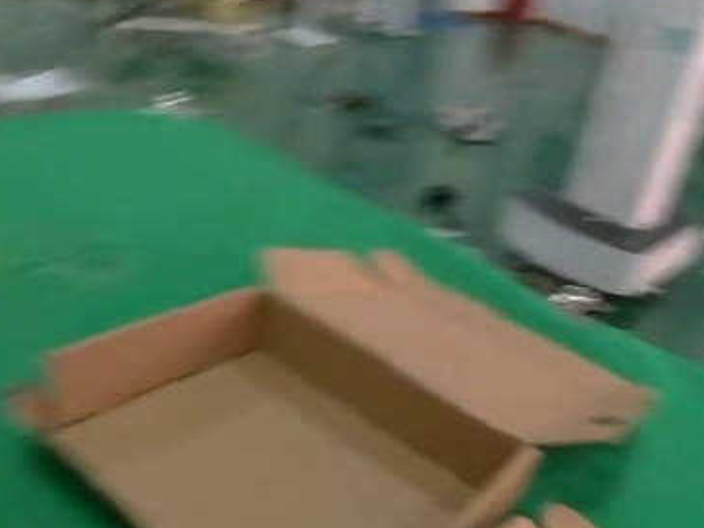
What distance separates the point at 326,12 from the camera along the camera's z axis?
6.35 m

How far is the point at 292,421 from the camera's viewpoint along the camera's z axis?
534mm

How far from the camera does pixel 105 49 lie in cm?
460.9

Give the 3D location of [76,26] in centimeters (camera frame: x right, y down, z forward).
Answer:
(-169.1, -147.0, 489.6)

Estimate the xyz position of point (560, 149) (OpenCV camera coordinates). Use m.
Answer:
(1.246, -0.684, 4.437)

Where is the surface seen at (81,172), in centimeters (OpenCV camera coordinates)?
(-29.0, -9.9, 85.4)

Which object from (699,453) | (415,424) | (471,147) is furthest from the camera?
(471,147)

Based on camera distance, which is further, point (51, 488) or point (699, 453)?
point (699, 453)

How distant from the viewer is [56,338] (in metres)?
0.58

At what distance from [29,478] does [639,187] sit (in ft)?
7.67

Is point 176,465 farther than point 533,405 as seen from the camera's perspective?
No

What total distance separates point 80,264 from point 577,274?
6.616 ft

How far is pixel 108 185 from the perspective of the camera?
0.84 metres

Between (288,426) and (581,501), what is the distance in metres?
0.21

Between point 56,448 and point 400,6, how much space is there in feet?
21.03

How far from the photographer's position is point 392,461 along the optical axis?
1.680 feet

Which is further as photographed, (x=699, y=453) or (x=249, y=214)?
(x=249, y=214)

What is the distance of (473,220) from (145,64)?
92.41 inches

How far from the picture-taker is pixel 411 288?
74.4 cm

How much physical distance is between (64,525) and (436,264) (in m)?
0.48

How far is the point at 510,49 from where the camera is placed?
6477 mm

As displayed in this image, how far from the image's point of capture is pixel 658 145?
2374 millimetres

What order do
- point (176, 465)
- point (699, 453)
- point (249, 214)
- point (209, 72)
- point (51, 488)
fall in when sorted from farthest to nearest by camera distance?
1. point (209, 72)
2. point (249, 214)
3. point (699, 453)
4. point (176, 465)
5. point (51, 488)
